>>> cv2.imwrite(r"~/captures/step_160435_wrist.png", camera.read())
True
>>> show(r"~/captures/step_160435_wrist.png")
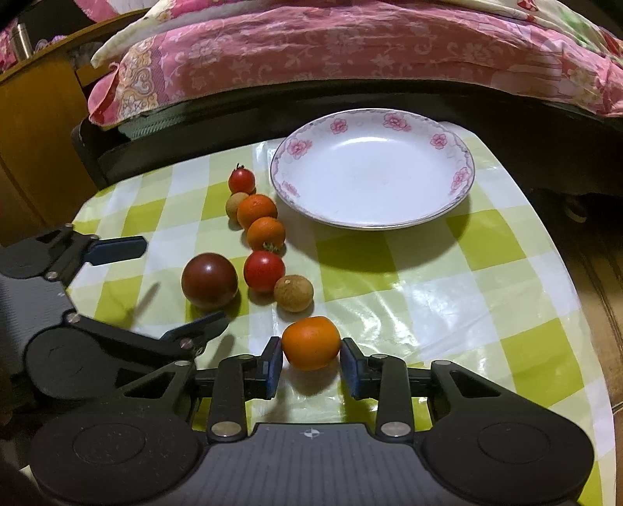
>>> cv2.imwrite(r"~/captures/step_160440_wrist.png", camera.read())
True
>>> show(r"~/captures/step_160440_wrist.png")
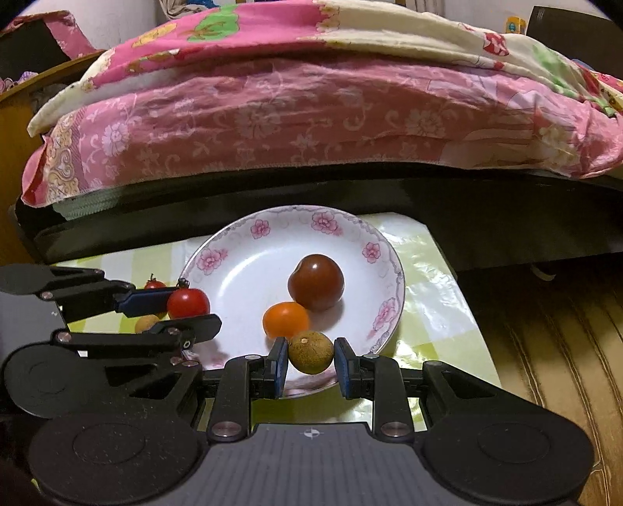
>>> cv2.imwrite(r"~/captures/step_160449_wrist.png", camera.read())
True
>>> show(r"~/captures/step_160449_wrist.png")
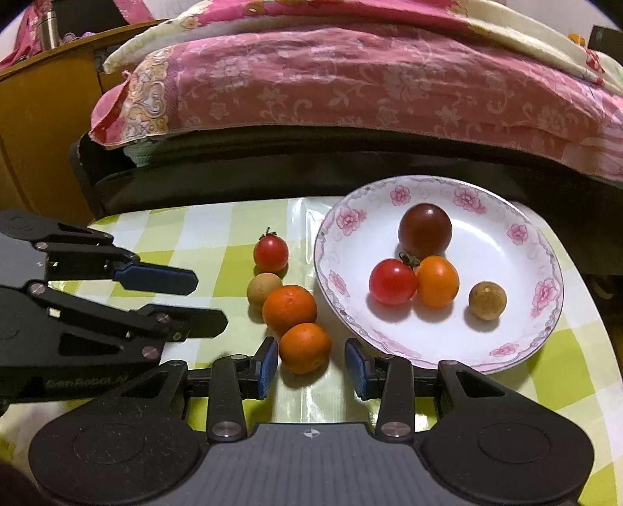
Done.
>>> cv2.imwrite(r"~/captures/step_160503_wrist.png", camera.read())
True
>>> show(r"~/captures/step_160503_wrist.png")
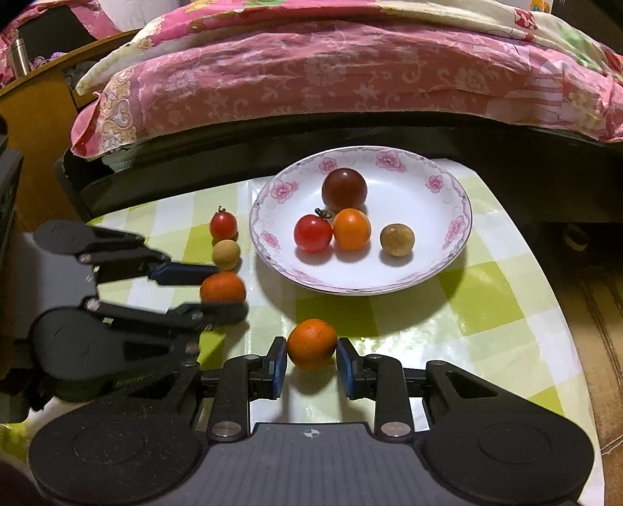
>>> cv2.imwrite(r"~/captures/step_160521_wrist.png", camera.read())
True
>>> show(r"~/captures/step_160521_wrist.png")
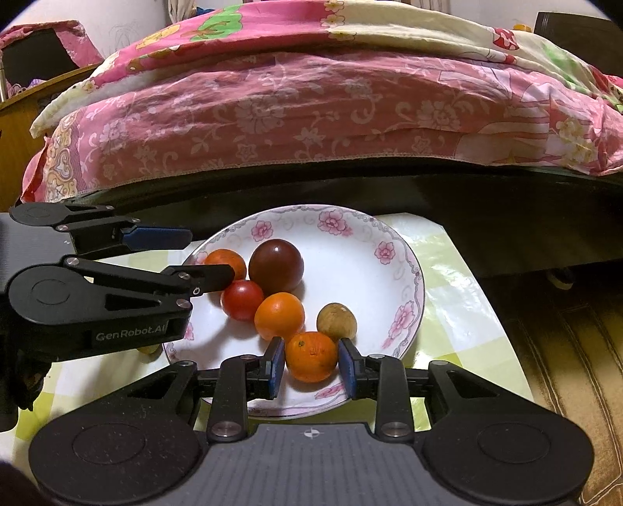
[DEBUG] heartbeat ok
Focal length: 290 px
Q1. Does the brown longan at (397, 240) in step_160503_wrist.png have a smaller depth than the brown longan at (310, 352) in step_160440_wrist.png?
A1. no

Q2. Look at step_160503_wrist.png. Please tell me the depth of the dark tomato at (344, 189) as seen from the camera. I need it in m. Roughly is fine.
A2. roughly 0.24 metres

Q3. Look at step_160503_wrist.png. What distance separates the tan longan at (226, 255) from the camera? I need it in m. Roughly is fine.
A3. roughly 0.24 metres

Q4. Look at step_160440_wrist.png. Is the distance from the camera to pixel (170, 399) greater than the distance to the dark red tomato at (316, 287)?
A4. no

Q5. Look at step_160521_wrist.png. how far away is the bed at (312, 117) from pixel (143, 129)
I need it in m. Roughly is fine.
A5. roughly 0.17 metres

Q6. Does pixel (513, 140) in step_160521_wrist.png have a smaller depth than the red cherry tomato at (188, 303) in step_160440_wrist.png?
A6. no

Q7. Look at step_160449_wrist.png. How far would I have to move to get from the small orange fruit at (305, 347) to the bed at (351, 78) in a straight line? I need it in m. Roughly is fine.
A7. roughly 0.22 metres

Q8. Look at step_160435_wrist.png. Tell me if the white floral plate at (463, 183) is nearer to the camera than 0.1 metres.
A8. no

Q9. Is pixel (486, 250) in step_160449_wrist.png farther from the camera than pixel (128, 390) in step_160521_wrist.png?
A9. yes

